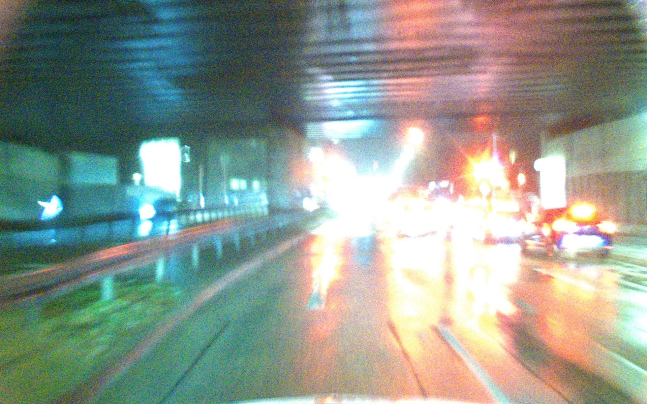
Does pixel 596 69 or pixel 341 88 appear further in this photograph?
pixel 341 88

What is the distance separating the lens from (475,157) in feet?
189

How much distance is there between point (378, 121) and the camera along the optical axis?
1080 inches

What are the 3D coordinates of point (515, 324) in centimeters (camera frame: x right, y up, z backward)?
(246, -158, -717)

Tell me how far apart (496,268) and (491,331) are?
6.53m

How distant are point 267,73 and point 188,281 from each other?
834 centimetres

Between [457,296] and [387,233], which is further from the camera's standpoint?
[387,233]

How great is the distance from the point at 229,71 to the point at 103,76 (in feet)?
12.7

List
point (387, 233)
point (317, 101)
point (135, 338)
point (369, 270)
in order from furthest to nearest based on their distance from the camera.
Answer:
point (387, 233)
point (317, 101)
point (369, 270)
point (135, 338)

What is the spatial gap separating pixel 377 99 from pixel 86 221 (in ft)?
36.0

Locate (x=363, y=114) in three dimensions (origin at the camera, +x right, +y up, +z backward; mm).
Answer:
(1571, 3651, -24734)

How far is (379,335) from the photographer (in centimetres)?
640

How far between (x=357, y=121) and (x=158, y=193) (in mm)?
39312

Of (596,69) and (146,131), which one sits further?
(146,131)

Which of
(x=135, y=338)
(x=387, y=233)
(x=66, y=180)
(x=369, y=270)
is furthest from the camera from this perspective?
(x=66, y=180)

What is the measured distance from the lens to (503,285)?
1053cm

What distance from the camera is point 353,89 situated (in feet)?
60.4

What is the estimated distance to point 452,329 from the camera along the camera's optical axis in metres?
6.70

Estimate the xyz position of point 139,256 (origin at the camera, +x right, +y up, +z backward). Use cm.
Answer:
(-237, -69, -680)

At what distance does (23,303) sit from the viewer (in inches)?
170

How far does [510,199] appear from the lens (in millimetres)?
50476

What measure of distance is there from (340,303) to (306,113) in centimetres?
1683

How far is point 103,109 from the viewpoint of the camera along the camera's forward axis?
2261 centimetres
